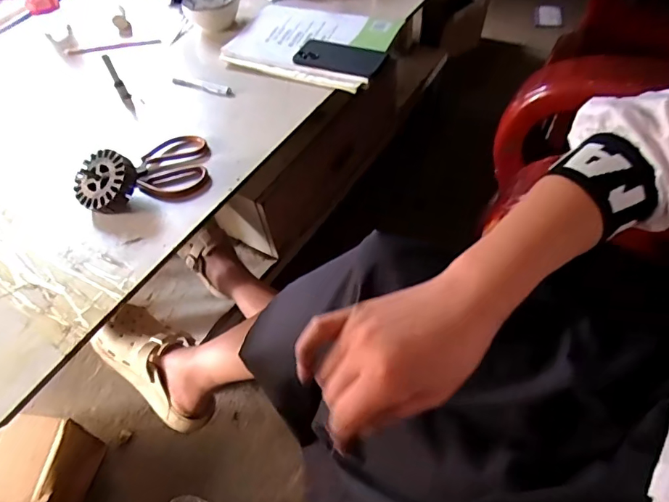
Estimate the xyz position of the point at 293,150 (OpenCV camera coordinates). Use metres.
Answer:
(-0.086, -0.210, 0.979)

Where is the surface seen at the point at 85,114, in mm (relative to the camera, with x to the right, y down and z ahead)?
(-451, -248, 850)

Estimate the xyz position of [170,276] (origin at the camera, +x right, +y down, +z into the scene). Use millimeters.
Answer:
(-360, 56, 1028)

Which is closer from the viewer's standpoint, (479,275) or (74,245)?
(479,275)

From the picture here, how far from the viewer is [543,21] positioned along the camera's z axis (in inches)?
63.85

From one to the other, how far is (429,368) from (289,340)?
32.6 cm

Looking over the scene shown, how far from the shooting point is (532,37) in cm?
153.5

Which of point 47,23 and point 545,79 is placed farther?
point 47,23

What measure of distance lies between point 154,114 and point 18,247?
324 millimetres

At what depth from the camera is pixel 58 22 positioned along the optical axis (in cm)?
100.1

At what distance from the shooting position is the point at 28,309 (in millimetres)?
571

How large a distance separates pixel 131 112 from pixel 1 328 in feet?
1.457

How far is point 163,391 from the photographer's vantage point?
74.4cm

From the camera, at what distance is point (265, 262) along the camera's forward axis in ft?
3.312

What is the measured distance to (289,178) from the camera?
1.048 metres

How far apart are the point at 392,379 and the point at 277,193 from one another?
82.0 centimetres

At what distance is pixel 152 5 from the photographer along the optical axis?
105.3 cm

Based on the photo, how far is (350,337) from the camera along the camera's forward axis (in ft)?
1.027

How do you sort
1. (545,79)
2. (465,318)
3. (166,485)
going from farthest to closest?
1. (166,485)
2. (545,79)
3. (465,318)

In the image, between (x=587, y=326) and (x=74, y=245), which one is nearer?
(x=587, y=326)

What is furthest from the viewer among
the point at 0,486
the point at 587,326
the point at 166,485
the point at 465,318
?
the point at 166,485

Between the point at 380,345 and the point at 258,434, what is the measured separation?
692 millimetres

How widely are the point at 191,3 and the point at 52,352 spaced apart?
0.751 metres
